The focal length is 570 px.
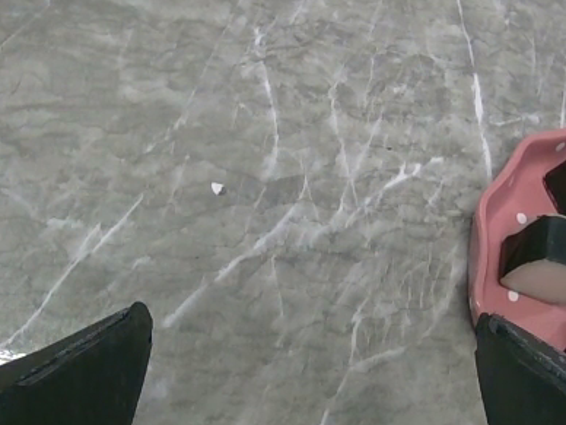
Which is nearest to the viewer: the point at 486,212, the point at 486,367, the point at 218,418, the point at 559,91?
the point at 486,367

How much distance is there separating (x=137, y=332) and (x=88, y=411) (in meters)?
0.031

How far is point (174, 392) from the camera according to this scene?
0.229 metres

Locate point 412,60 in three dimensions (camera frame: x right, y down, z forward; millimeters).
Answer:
(73, -85, 324)

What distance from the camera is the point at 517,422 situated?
10.9 centimetres

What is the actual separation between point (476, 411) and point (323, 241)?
10.9 cm

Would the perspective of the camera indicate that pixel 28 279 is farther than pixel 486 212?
No

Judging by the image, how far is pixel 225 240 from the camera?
0.844ft

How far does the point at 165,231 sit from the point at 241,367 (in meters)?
0.067

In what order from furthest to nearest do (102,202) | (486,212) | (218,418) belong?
1. (486,212)
2. (102,202)
3. (218,418)

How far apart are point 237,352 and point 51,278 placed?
0.080 m

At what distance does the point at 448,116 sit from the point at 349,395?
16.5 cm

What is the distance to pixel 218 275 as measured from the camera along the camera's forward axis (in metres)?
0.251

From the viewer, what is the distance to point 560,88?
0.351 meters

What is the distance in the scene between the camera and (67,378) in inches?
4.25

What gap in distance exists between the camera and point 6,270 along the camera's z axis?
0.754ft

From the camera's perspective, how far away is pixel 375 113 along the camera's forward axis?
0.304 meters

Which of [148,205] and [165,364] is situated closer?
[165,364]

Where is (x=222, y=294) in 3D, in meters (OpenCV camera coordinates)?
(-0.026, 0.035, 0.248)

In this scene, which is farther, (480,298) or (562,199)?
(562,199)

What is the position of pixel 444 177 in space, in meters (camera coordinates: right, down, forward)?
(0.086, -0.019, 0.302)

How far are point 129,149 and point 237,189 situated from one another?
1.97 inches

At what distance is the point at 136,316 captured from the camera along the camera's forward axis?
144mm
